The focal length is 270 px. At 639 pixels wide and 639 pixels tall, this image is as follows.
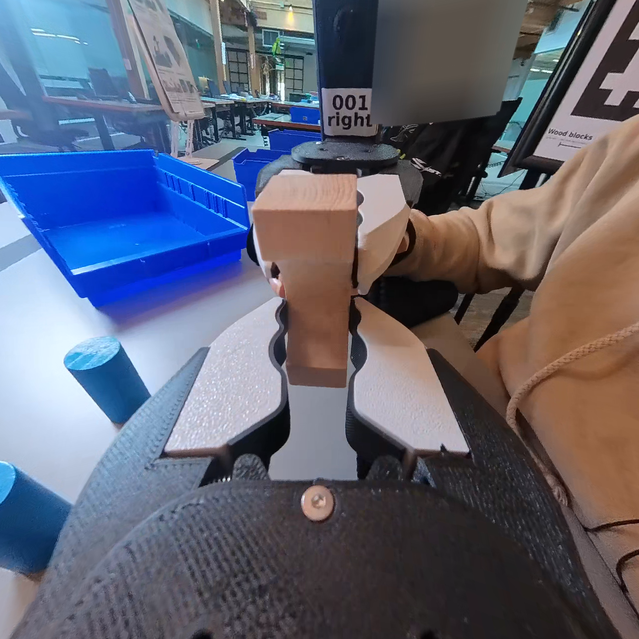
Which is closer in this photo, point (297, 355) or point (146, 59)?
point (297, 355)

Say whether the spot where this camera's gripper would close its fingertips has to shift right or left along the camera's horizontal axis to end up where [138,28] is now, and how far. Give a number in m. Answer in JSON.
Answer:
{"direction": "left", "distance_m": 0.490}

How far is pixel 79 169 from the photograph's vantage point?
42.0cm

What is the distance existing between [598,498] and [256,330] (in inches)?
8.47

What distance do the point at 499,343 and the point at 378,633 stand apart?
0.312 m

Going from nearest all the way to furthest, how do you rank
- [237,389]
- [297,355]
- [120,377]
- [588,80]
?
1. [237,389]
2. [297,355]
3. [120,377]
4. [588,80]

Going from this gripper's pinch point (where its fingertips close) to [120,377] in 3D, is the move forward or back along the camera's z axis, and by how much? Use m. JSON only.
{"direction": "forward", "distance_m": 0.034}

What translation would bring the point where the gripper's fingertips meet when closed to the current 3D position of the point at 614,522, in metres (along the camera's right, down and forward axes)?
(0.162, 0.120, 0.002)

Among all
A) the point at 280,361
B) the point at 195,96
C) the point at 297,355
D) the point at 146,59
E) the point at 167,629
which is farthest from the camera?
the point at 195,96

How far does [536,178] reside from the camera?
0.596m

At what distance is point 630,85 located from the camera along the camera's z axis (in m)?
0.423

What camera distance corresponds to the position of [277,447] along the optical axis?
3.00 inches

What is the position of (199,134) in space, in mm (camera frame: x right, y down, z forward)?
(-1946, -2990, 4335)

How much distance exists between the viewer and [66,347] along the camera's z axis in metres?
0.249

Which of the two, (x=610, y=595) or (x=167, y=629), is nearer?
(x=167, y=629)

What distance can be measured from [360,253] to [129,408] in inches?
7.79

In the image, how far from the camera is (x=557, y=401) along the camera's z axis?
18.4cm

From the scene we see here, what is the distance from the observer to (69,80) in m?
3.576

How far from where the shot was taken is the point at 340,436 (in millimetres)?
205

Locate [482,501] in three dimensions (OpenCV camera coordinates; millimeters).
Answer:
(33, 36, 54)

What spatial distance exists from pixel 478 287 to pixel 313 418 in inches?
12.16

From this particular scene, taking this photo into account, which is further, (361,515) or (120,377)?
(120,377)

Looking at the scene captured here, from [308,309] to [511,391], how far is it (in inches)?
8.14

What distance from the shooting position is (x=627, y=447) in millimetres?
158

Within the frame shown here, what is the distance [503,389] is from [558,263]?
0.119 metres

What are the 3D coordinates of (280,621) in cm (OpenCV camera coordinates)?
(-0.6, 4.2, 3.7)

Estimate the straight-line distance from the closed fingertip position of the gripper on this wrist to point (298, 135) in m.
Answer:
1.332
